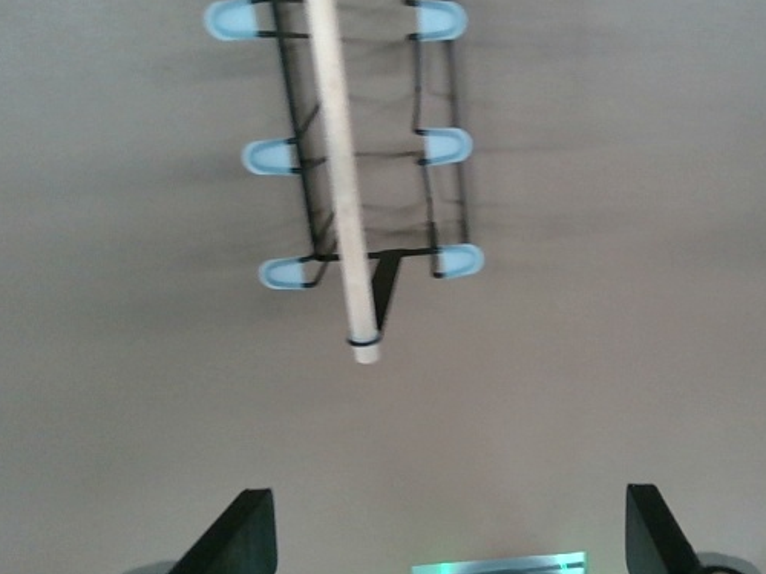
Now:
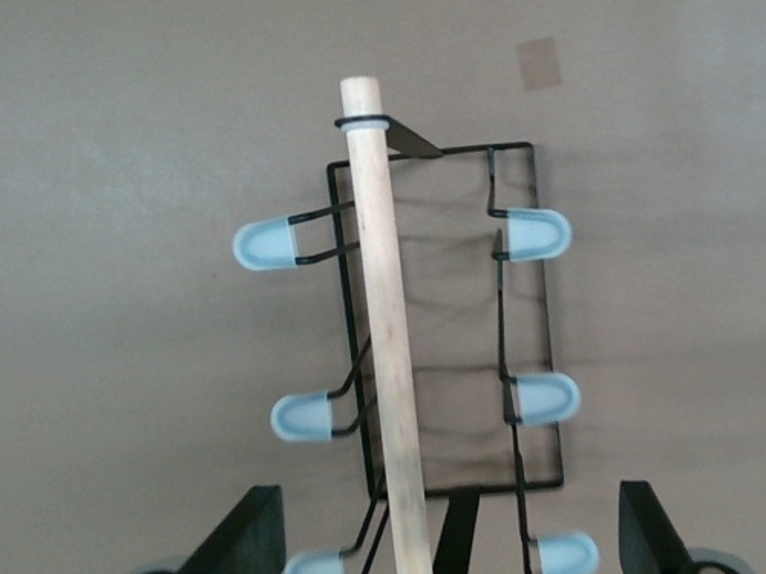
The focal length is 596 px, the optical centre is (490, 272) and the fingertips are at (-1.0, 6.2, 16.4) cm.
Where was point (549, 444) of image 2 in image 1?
[457, 217]
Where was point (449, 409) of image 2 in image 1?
[377, 188]
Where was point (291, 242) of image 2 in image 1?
[252, 19]
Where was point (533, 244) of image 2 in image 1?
[438, 27]
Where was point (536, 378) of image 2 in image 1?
[440, 131]
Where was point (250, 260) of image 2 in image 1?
[220, 32]
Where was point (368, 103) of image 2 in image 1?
out of view
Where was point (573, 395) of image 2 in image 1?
[467, 144]
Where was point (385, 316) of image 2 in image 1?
[329, 73]
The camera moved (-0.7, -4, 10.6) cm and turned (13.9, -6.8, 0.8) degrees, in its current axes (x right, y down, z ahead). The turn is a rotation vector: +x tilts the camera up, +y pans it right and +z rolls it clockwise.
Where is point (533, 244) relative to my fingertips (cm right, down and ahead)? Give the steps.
In image 1: (438, 27)
Lens distortion: small
With the camera's turn undone = (438, 27) rotated by (-13.9, 6.8, -0.8) degrees = (508, 184)
Shift in y = 184 - 244 = -60 px
Pixels from centre = 184 - 272 = -88 px
Depth = (focal length × move down - pixels from centre × move ahead) / shift = (596 × (-4) - (-88) × 10.6) / (-60) = (-2384 - (-932.8)) / (-60) = -1451.2 / (-60) = 24.2 cm
Right of the camera = (x - centre x) × depth / focal length = (533 - 490) × 24.2 / 596 = 1.7 cm
Down from the camera = (y - centre y) × depth / focal length = (244 - 272) × 24.2 / 596 = -1.1 cm
Offset = (right, down, depth) - fingertips = (1.7, -1.1, 24.2) - (-1.0, 6.2, 16.4) = (2.7, -7.3, 7.8) cm
Between the fingers? no
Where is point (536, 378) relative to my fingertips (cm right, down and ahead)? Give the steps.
In image 1: (440, 131)
Lens distortion: small
With the camera's turn undone = (440, 131) rotated by (-13.9, 6.8, -0.8) degrees = (511, 279)
Shift in y = 279 - 378 = -99 px
Pixels from centre = 279 - 272 = 7 px
Depth = (focal length × move down - pixels from centre × move ahead) / shift = (596 × (-4) - 7 × 10.6) / (-99) = (-2384 - 74.2) / (-99) = -2458.2 / (-99) = 24.8 cm
Right of the camera = (x - centre x) × depth / focal length = (536 - 490) × 24.8 / 596 = 1.9 cm
Down from the camera = (y - centre y) × depth / focal length = (378 - 272) × 24.8 / 596 = 4.4 cm
Offset = (right, down, depth) - fingertips = (1.9, 4.4, 24.8) - (-1.0, 6.2, 16.4) = (2.9, -1.8, 8.4) cm
Between the fingers? no
